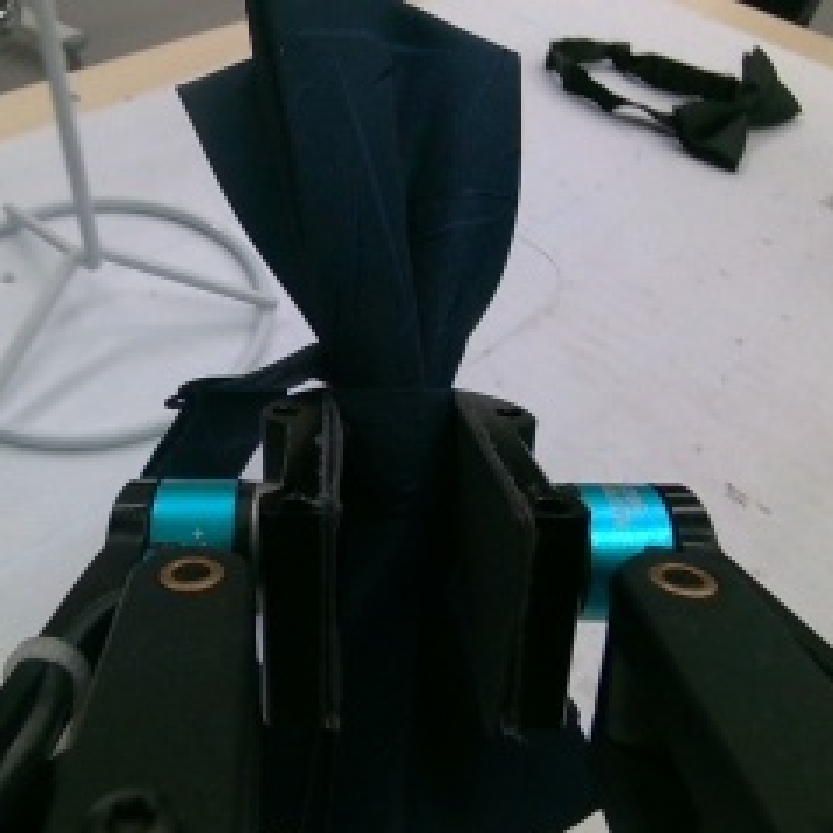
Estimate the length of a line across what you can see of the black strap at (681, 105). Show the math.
Real size ≈ 12.2 cm
Edges: (590, 100), (796, 113)
Size in pixels = √((796 - 590)² + (113 - 100)²) = 206 px
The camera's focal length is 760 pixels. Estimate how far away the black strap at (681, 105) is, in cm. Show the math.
Depth = focal length · real size / size in pixels = 760 · 12.2 / 206 = 45.0 cm
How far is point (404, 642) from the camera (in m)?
0.085
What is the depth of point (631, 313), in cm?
32.0
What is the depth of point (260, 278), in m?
0.313
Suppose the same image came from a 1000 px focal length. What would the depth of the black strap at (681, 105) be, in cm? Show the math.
Depth = focal length · real size / size in pixels = 1000 · 12.2 / 206 = 59.2 cm
